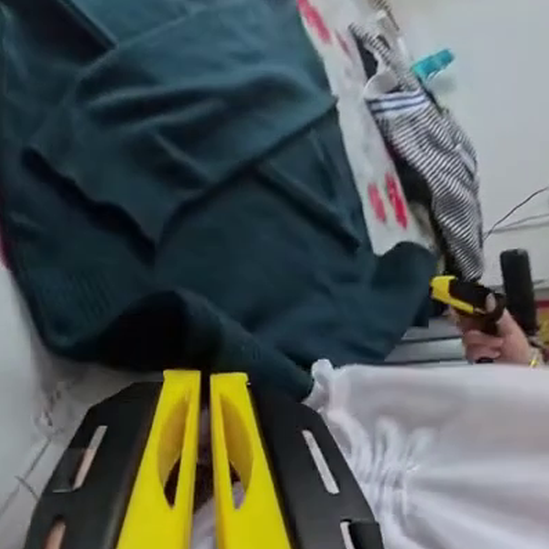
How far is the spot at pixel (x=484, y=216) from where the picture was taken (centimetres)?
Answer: 163.5 cm.
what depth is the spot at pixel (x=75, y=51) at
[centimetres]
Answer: 21.9 cm.
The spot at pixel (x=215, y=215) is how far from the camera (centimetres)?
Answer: 29.7 cm.
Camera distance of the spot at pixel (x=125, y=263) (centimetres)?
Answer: 21.7 cm.
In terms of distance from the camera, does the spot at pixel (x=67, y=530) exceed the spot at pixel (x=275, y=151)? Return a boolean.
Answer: False
